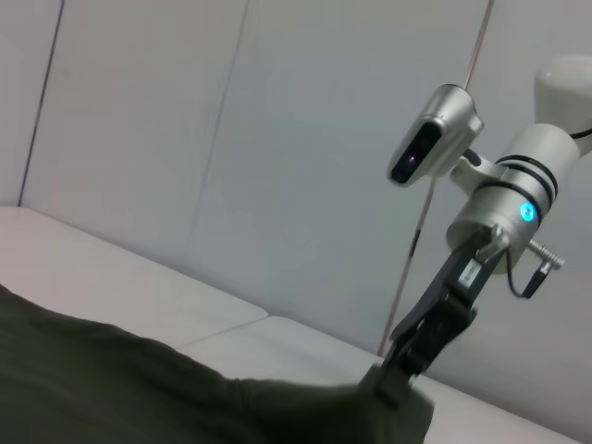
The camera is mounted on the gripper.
Farther one, the surface at <359, 278> or the surface at <43, 429>?
=> The surface at <359, 278>
What distance is there between the surface at <43, 429> and the surface at <359, 278>?
=> Roughly 51.9 cm
How much more remote from the camera is the surface at <257, 177> than the surface at <462, 203>?
=> Roughly 12.4 cm
what depth is the surface at <211, 354> at
=> Roughly 65.5 cm
Which is more close to camera, the surface at <185, 181> or the surface at <97, 314>?
=> The surface at <97, 314>
Estimate how far the surface at <211, 354> lies from the surface at <462, 203> in the physical scene.
=> Roughly 40.0 cm
